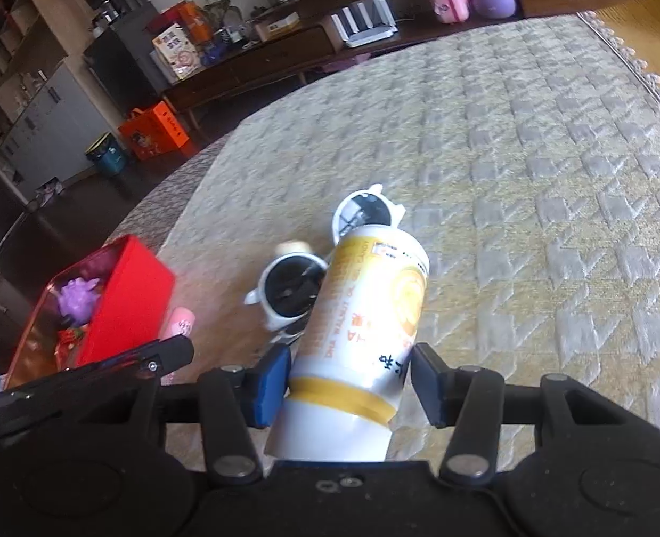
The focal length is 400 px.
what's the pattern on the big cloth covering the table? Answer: It has a repeating woven pattern of pale grey patches on beige.
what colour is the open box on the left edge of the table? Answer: The box is red.
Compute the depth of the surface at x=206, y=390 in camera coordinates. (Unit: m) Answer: 0.084
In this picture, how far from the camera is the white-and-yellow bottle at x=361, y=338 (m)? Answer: 0.127
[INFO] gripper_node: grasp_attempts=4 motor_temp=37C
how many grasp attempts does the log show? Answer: 4 attempts
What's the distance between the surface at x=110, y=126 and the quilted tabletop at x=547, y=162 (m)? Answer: 3.021
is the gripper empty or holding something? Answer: holding something
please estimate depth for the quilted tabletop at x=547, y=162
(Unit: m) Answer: 0.248
